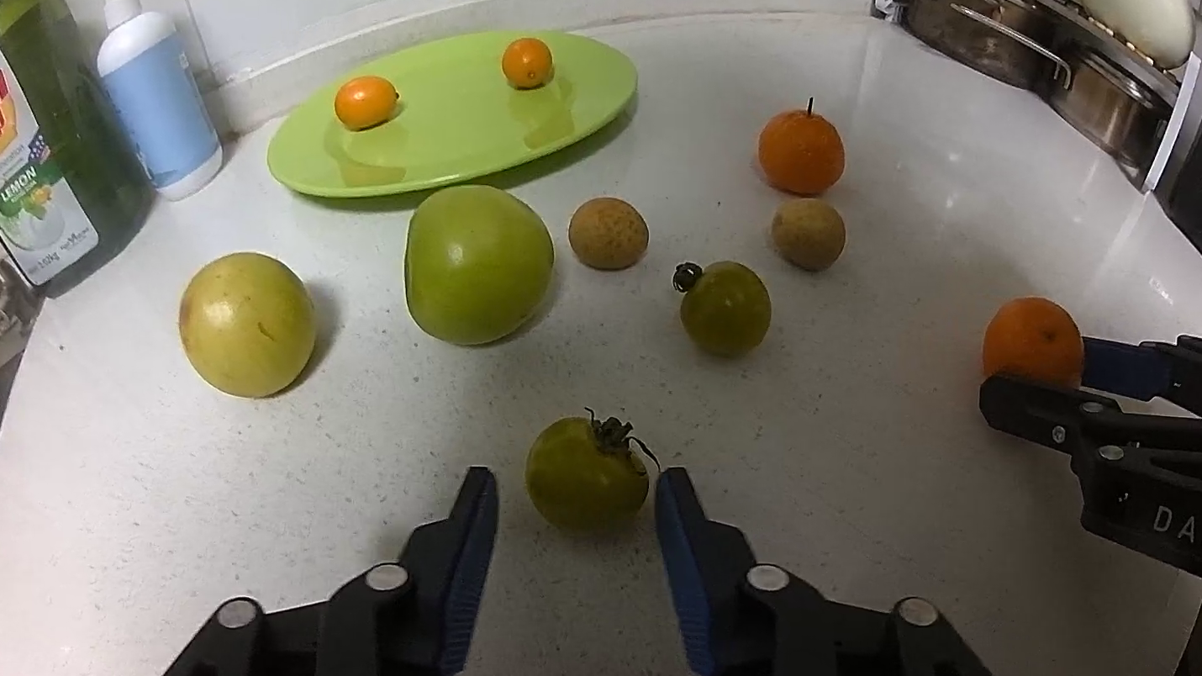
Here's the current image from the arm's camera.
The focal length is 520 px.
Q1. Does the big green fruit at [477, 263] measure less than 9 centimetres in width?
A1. Yes.

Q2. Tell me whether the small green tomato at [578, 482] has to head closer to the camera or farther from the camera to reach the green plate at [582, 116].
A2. Farther.

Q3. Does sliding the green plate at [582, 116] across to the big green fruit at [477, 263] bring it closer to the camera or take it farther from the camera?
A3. Closer.

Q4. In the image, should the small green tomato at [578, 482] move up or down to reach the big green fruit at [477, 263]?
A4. Up.

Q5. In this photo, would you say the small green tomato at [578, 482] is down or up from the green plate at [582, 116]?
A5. Down.

